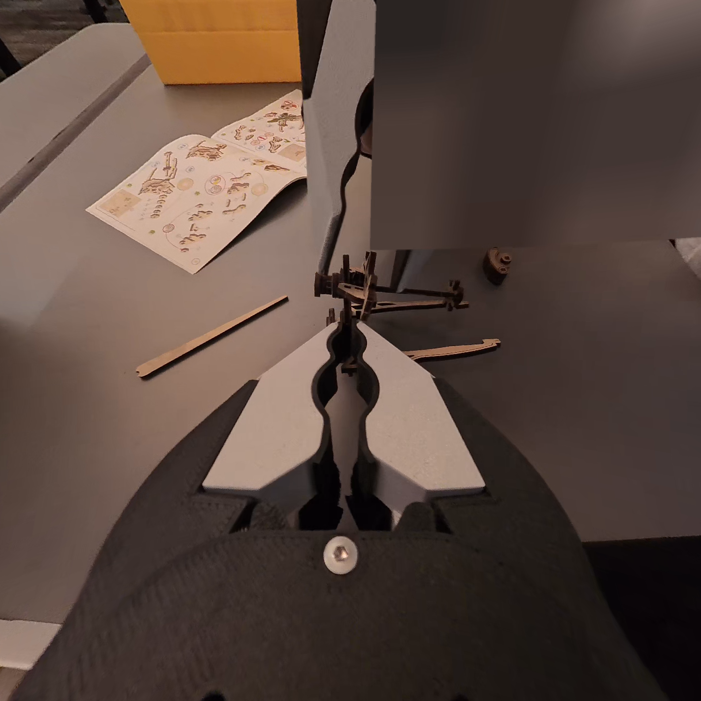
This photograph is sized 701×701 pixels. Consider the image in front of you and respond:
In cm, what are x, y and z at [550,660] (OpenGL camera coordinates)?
(2.7, -4.2, -4.0)

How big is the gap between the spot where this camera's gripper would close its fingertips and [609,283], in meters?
0.210

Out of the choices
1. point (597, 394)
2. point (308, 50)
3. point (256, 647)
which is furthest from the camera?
point (597, 394)

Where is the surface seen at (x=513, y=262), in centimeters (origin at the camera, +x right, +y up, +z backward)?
(12.9, 7.0, -23.2)

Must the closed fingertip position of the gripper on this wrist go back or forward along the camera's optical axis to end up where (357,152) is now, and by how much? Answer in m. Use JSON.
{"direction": "back", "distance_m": 0.035}

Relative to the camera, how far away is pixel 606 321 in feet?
0.668

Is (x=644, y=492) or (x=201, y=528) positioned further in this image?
(x=644, y=492)

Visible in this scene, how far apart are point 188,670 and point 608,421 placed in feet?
0.697

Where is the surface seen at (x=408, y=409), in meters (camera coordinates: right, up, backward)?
(0.017, -0.017, -0.084)

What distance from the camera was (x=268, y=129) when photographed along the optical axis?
334 mm

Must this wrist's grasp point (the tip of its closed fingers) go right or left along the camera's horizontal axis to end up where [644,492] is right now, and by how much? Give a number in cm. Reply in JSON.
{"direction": "right", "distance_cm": 15.0}

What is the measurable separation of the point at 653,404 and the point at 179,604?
9.51 inches

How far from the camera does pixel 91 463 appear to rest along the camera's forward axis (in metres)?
0.156

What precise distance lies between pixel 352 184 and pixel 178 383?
235 mm

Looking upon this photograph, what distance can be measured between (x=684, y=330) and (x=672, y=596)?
0.560 ft

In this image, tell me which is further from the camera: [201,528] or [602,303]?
[602,303]

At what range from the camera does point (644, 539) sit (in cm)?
13.9

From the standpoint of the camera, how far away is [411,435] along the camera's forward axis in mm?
76

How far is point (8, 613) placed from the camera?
0.412 ft

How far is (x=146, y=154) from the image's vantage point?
12.25 inches

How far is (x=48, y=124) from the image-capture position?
13.54 inches

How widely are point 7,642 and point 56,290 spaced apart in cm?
20.7

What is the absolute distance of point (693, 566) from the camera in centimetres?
12.1

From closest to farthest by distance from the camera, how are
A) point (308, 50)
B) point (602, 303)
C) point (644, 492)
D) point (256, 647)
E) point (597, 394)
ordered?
1. point (256, 647)
2. point (308, 50)
3. point (644, 492)
4. point (597, 394)
5. point (602, 303)

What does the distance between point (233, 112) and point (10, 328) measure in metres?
0.332

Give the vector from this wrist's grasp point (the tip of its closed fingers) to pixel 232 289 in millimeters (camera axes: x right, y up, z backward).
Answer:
(-87, 31, -65)

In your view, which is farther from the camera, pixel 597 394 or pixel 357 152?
pixel 597 394
